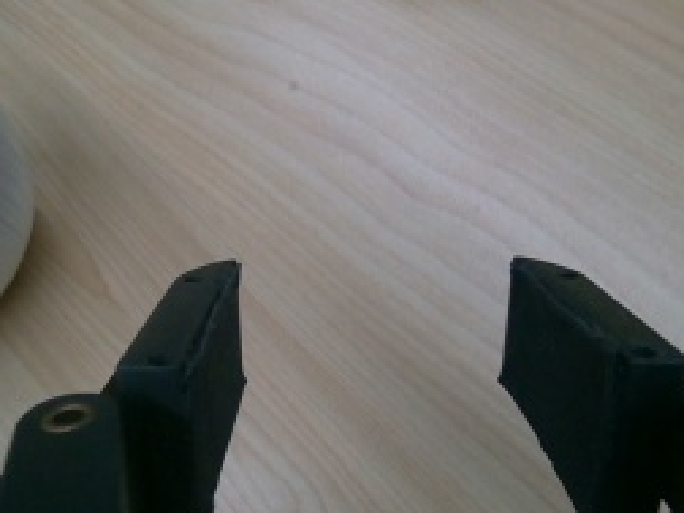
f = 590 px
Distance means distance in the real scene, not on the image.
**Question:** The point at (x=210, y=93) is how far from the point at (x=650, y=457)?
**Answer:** approx. 9.1 inches

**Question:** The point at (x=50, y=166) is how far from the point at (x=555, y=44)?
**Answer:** approx. 8.8 inches

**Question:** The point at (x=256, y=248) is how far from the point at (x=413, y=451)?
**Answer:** approx. 3.8 inches

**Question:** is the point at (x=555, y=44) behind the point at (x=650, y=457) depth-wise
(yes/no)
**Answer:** yes

